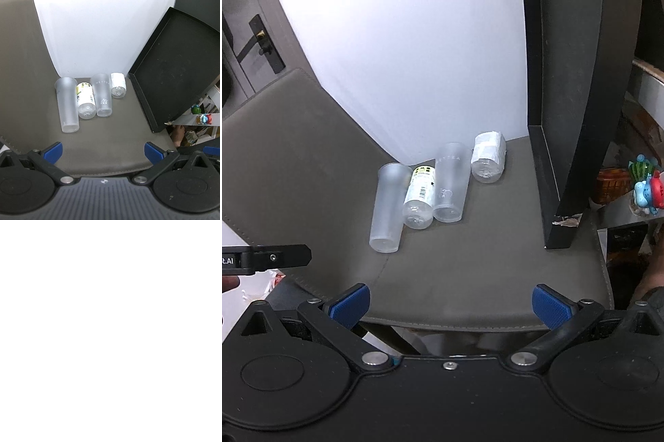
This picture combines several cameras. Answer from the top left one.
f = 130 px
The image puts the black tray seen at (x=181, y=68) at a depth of 32.8 centimeters.
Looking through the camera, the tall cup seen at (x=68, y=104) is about 35.9 centimeters away.
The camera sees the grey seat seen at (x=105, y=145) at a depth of 36.5 centimeters.
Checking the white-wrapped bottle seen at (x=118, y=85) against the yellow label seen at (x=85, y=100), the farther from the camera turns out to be the white-wrapped bottle.
